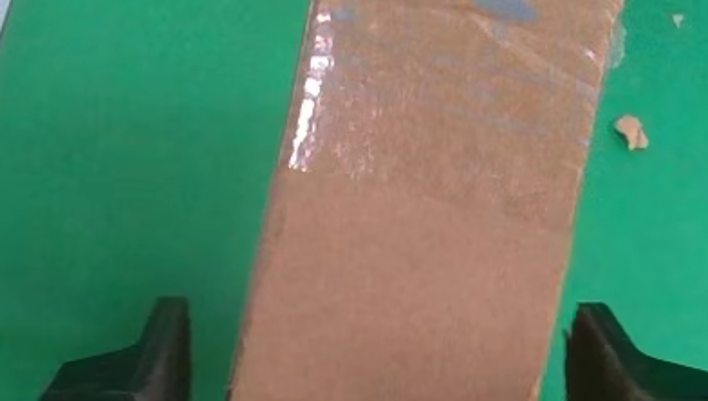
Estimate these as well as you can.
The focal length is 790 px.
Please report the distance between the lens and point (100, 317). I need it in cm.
37.1 cm

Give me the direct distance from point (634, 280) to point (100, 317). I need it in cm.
25.4 cm

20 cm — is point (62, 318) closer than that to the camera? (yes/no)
no

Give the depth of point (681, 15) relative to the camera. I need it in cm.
39.0 cm

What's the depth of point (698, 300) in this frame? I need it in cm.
36.8 cm

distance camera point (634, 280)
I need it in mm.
371 mm

